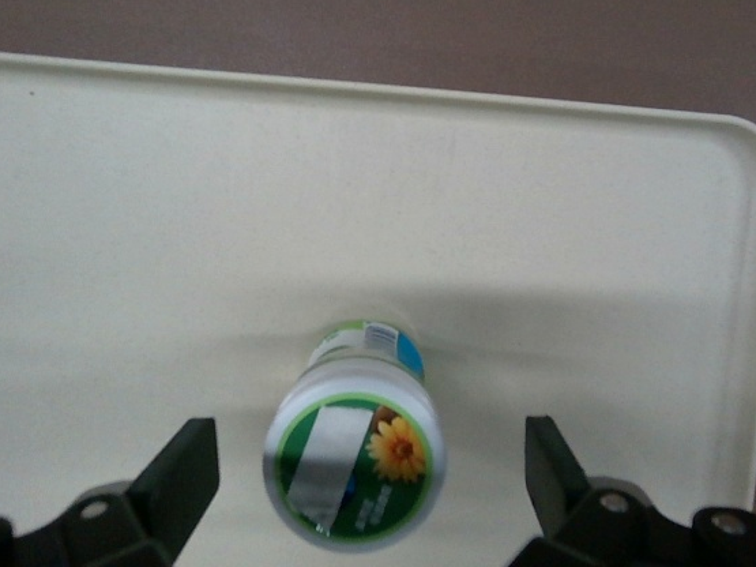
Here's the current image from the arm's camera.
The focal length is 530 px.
Measured from the camera, the tray seen at (x=130, y=187) is 224 mm away.
The green gum seen at (x=356, y=470) lies roughly 14 mm from the fingertips.
To bring the tool in line with the tray seen at (x=130, y=187), nudge it left.
